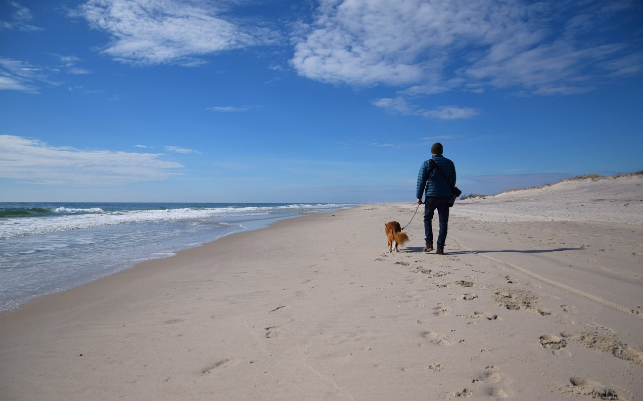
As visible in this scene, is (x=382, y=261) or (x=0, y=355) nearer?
(x=0, y=355)

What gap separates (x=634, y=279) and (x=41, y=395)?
598 cm

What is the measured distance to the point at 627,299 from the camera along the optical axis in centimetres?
320

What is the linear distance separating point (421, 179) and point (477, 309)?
378 centimetres

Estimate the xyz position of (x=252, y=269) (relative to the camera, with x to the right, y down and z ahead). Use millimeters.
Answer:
(-1264, 1259, 5848)

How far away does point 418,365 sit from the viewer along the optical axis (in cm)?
221

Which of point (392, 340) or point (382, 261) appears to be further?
point (382, 261)

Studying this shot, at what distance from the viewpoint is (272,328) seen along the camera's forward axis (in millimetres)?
3021

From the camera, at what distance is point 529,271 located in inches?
179

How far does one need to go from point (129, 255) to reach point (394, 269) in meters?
6.07

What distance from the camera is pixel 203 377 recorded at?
2234 mm

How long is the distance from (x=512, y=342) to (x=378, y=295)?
1.60 meters

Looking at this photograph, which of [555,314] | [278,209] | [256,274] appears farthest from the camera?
[278,209]

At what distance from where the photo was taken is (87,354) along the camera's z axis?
8.76ft

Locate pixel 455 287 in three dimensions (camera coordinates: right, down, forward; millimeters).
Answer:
(1651, 1074, 3939)

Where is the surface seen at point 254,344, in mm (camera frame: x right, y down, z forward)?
(-558, 1208, 2680)

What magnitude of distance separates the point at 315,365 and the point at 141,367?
52.1 inches

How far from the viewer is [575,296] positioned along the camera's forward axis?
11.0 ft

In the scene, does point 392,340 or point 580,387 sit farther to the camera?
point 392,340

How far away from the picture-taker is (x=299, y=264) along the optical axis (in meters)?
6.13

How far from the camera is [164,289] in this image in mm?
4637

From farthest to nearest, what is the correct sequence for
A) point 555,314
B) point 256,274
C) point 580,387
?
point 256,274 > point 555,314 > point 580,387

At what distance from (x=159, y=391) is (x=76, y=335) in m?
1.61
